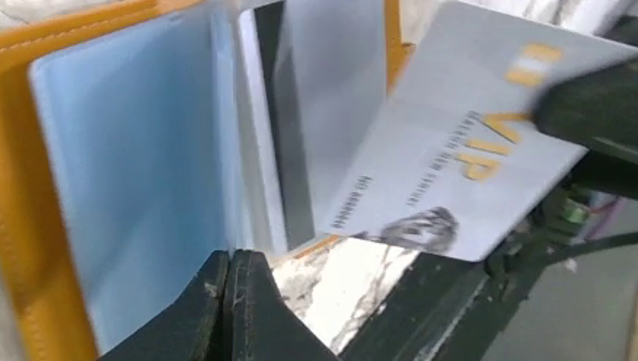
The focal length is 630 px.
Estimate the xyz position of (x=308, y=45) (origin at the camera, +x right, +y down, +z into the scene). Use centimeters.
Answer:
(-0.4, -4.3, 20.5)

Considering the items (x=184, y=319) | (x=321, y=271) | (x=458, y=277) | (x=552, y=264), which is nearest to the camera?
(x=184, y=319)

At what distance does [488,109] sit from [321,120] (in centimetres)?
7.4

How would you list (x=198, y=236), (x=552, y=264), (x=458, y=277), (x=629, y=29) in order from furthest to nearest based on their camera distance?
(x=552, y=264) → (x=458, y=277) → (x=198, y=236) → (x=629, y=29)

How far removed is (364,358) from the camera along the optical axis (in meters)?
0.305

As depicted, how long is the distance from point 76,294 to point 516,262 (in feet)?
0.994

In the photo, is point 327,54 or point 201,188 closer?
point 201,188

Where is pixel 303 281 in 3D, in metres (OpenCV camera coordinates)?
(-0.007, 0.040, 0.253)

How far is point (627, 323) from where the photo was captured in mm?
678

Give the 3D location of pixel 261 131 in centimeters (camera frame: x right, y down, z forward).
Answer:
(-1.9, -1.5, 19.9)

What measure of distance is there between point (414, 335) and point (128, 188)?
0.692 feet

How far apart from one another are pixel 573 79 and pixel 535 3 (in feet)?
0.717

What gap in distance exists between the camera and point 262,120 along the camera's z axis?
19.8cm

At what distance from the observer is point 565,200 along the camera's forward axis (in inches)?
17.10

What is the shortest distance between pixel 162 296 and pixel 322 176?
72 mm

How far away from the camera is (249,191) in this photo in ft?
0.681

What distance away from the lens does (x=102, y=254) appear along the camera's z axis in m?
0.165

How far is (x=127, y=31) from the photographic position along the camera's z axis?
15.7 centimetres

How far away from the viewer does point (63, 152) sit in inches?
5.83

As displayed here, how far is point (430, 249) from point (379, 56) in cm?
7.6

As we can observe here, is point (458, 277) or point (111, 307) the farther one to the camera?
point (458, 277)

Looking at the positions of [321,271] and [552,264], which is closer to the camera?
[321,271]

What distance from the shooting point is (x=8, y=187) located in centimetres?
14.6
